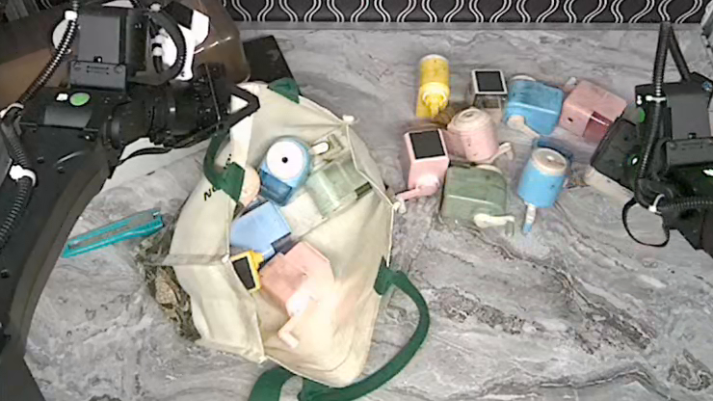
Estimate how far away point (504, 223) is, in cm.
94.7
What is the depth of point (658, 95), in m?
0.68
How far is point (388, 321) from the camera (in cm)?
91.1
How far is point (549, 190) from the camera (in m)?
0.97
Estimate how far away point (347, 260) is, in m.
0.94
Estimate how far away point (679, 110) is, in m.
0.67
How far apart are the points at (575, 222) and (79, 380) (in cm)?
67.5
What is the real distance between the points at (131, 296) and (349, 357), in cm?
30.3
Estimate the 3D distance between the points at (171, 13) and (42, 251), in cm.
28.7
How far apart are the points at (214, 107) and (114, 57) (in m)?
0.12
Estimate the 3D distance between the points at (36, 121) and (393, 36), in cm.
74.4
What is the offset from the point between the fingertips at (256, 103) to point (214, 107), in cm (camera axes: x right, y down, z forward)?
-3.0, 0.4, -10.7
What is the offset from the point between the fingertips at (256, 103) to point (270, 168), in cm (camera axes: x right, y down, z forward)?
0.6, 8.2, 10.0
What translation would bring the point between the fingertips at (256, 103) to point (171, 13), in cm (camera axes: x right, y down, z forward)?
-8.4, -9.6, -5.8
